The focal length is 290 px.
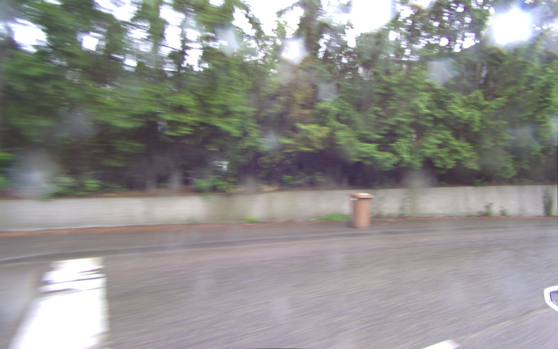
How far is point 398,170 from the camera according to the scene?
10.8 metres

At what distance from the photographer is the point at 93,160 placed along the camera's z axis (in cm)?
675

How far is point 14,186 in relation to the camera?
6.49 meters

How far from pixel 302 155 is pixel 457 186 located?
6.94m

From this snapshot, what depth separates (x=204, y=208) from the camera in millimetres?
7669

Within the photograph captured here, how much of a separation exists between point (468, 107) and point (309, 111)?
5937 millimetres

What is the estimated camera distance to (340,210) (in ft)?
31.3

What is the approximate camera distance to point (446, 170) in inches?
461

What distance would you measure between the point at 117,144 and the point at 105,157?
1198 millimetres

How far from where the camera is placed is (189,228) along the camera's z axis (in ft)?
23.9

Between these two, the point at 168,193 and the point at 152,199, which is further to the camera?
the point at 168,193

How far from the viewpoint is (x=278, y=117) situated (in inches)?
352

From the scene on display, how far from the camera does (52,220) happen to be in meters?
6.18

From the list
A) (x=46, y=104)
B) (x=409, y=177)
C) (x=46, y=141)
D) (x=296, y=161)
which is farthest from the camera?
(x=409, y=177)

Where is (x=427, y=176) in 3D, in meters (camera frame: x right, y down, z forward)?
(5.96, -0.01, 11.67)

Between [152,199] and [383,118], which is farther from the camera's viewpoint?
[383,118]

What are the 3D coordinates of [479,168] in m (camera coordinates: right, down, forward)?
(8.61, -0.34, 12.40)

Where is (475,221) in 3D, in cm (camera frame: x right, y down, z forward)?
(651, 144, 957)

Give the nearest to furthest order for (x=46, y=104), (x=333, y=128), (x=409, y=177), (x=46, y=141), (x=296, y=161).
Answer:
(x=46, y=104) < (x=46, y=141) < (x=333, y=128) < (x=296, y=161) < (x=409, y=177)

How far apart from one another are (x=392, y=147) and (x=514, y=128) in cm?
520

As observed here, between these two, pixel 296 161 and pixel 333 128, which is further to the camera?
pixel 296 161

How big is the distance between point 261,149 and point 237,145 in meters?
0.68

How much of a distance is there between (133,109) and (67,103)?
125cm
